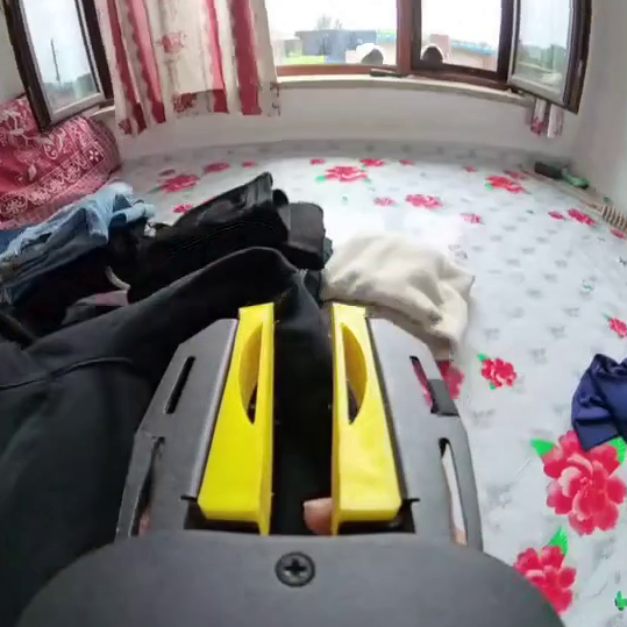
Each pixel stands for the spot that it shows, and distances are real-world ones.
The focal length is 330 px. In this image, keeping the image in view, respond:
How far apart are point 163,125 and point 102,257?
142.3 centimetres

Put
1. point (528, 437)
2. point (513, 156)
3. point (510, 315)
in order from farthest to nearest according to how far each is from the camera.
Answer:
point (513, 156)
point (510, 315)
point (528, 437)

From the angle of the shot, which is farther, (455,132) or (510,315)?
(455,132)

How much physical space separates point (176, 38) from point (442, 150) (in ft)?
5.031

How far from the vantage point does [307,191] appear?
1262 millimetres

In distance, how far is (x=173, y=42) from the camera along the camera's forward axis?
1222 mm

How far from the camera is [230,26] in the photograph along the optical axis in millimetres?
1167

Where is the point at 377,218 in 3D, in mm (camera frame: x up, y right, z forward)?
(328, 224, 1097)

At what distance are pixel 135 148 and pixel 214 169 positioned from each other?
674 mm

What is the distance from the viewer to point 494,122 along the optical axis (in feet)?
4.924

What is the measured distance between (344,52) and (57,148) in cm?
163.2

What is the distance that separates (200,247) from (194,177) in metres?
1.068

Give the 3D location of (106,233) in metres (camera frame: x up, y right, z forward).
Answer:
(0.156, -0.394, 0.536)

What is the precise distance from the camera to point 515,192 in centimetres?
132.2

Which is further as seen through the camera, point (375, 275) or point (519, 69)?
point (519, 69)

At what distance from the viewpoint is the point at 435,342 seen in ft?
2.049

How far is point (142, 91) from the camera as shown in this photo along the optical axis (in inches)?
53.04

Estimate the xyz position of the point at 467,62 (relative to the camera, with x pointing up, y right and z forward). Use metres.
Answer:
(1.483, 0.948, 1.500)

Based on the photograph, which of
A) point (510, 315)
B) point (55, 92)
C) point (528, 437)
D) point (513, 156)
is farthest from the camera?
point (513, 156)

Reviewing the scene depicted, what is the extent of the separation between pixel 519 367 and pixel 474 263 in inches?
14.81

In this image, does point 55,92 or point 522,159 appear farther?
point 522,159

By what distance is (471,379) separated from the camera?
0.622 metres

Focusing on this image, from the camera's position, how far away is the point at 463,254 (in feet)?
3.091
